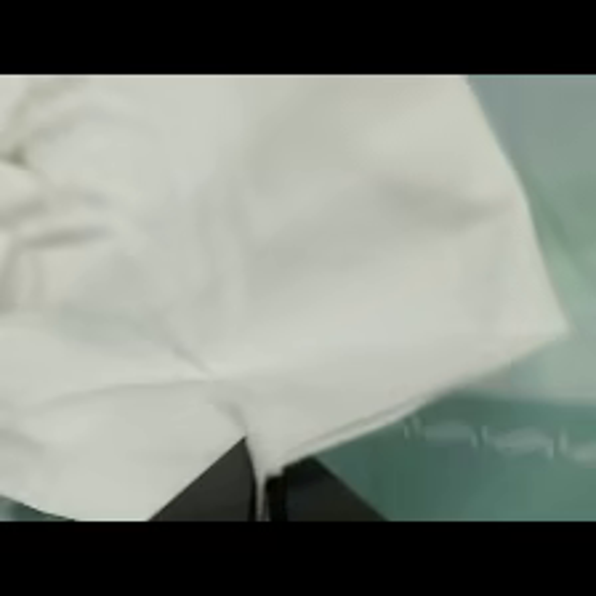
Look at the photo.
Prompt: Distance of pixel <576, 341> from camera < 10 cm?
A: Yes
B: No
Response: B

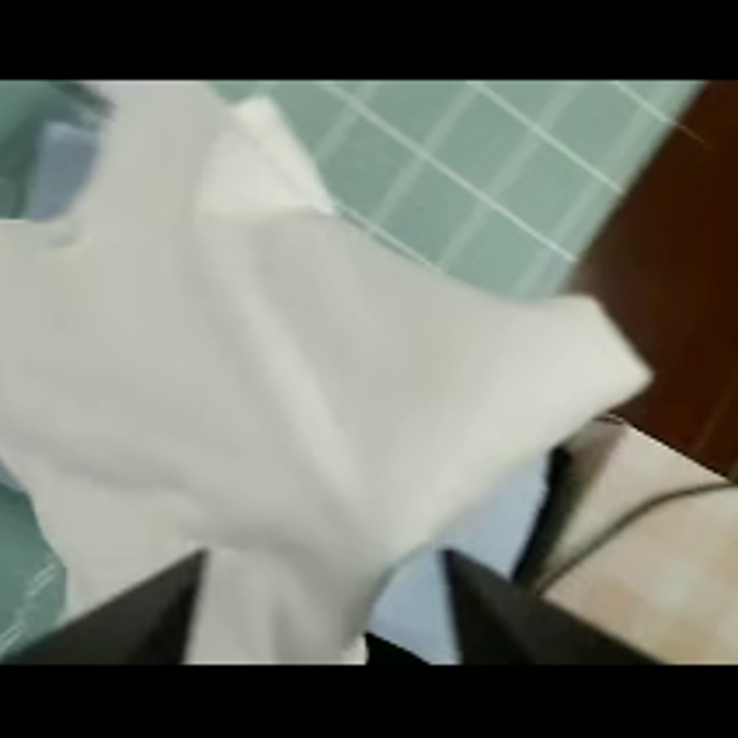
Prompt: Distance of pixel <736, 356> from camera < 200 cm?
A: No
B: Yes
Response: B

